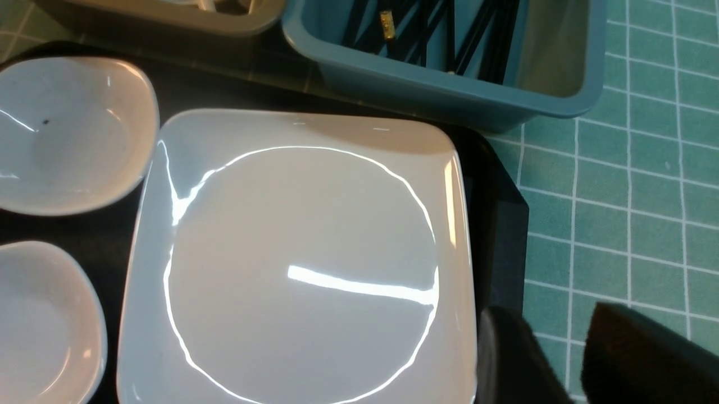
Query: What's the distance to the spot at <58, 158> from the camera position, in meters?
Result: roughly 0.39m
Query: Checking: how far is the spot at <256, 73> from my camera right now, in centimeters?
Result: roughly 44cm
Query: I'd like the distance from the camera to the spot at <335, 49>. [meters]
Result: roughly 0.35m
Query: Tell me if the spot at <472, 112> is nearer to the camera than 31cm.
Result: no
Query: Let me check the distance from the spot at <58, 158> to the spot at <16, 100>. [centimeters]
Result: roughly 5cm
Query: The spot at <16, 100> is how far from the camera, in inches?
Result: roughly 15in
